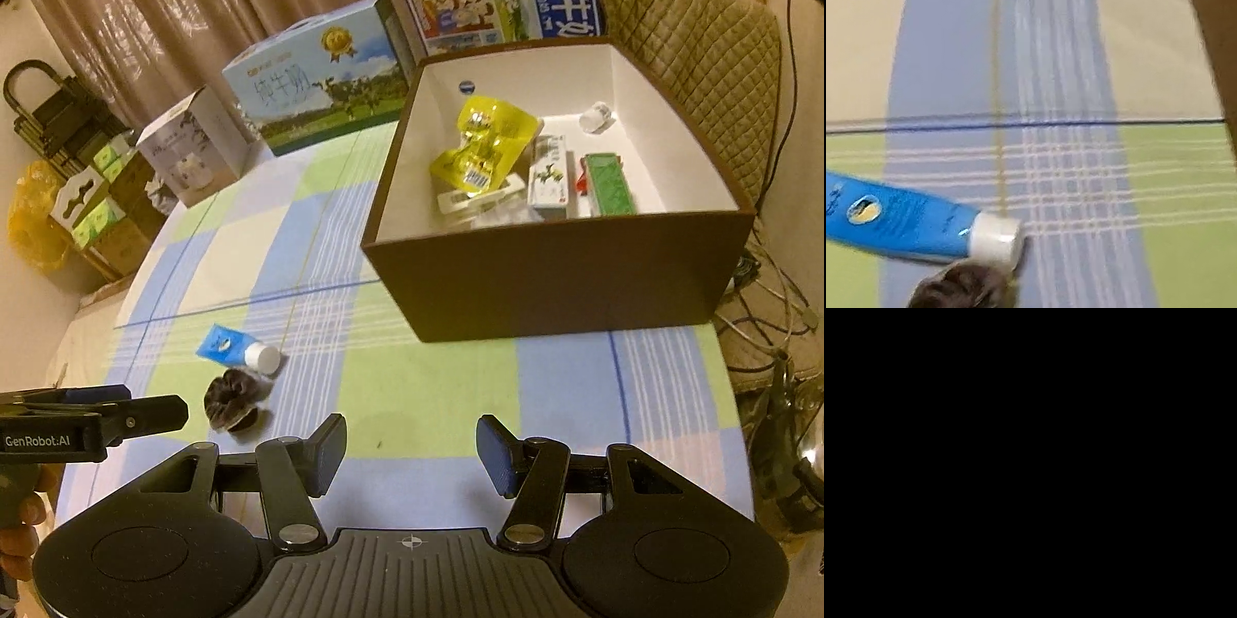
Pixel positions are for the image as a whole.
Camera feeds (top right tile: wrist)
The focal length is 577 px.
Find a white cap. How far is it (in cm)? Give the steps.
Pixel: (997, 241)
Endpoints: (969, 233), (1022, 247)
Size in pixels = √((1022 − 969)² + (247 − 233)²) = 55 px
True size ≈ 2.7 cm
Distance = focal length × true size ÷ size in pixels = 577 × 2.7 ÷ 55 = 28.3 cm
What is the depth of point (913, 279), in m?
0.289
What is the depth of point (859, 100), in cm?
34.3
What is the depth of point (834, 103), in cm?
33.8
